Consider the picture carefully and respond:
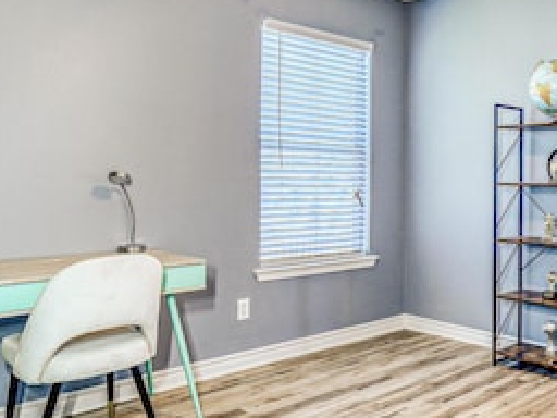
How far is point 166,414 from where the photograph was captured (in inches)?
127

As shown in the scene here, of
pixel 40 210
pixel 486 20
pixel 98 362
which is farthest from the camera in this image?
pixel 486 20

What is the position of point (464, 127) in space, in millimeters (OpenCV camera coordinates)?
(1287, -564, 4217)

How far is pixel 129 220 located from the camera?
350 cm

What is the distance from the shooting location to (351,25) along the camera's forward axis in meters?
4.35

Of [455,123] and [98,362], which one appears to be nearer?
[98,362]

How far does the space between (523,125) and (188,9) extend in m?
2.03

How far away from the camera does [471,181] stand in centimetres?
417

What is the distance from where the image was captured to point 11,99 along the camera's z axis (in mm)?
3195

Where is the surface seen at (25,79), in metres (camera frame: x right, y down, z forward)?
(-1.10, -0.58, 3.23)

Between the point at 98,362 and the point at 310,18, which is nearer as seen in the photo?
the point at 98,362

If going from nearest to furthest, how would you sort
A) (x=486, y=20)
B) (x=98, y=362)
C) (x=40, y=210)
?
(x=98, y=362) < (x=40, y=210) < (x=486, y=20)

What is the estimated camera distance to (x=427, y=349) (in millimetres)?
4103

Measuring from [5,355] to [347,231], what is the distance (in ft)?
7.40

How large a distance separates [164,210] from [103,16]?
39.5 inches

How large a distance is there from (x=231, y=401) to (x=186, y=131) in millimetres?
1465

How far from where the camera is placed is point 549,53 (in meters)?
3.67

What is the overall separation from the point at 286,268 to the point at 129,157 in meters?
1.15

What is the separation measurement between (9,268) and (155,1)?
5.11ft

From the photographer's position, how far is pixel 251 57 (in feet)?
12.8

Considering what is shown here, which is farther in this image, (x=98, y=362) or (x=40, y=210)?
(x=40, y=210)

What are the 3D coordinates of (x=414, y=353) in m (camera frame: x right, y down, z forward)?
(0.89, 0.94, 4.02)

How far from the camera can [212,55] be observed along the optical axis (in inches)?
148
